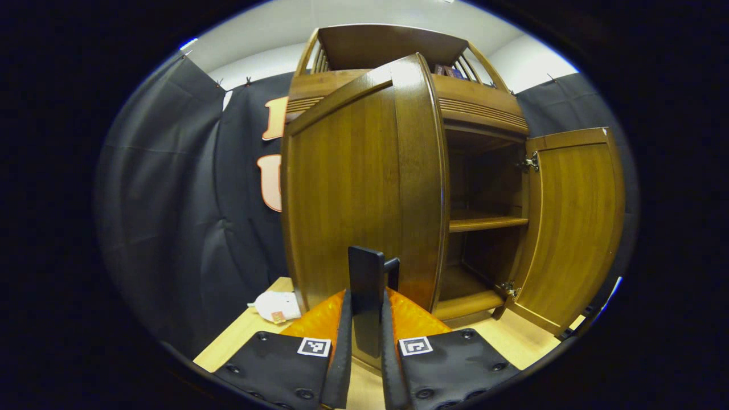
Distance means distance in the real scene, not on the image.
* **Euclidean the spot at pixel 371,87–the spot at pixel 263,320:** 73 cm
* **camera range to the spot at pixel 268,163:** 80 cm
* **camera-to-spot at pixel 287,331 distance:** 7 cm
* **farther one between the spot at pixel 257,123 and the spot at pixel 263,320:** the spot at pixel 257,123
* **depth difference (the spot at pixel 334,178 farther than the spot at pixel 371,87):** 6 cm
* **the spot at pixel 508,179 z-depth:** 39 cm
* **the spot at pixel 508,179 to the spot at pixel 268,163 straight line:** 99 cm
